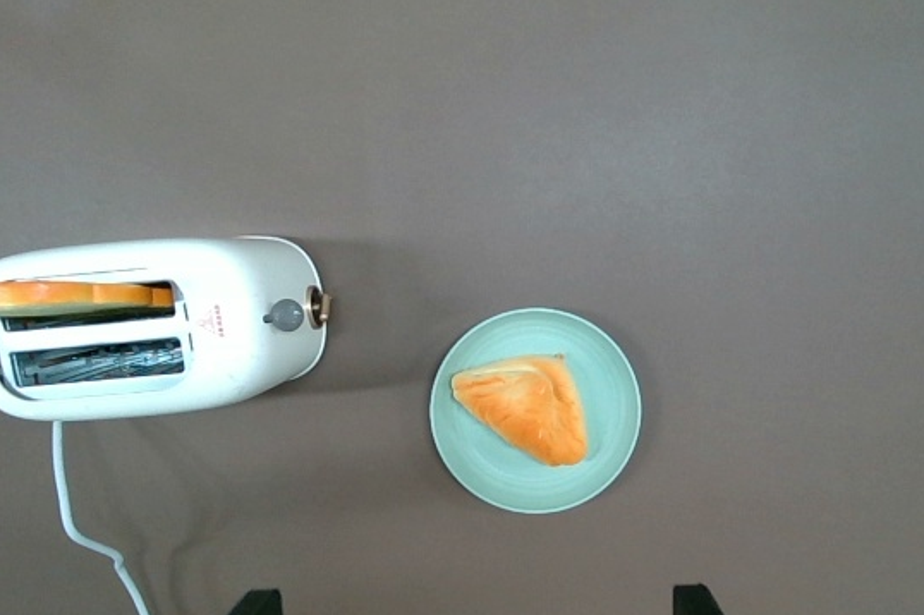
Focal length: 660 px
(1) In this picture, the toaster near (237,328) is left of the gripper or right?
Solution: The lateral correction needed for the toaster near (237,328) is to the left.
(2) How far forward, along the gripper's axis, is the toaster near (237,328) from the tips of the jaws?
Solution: To be level with the toaster near (237,328), the gripper must still advance 12.9 inches.
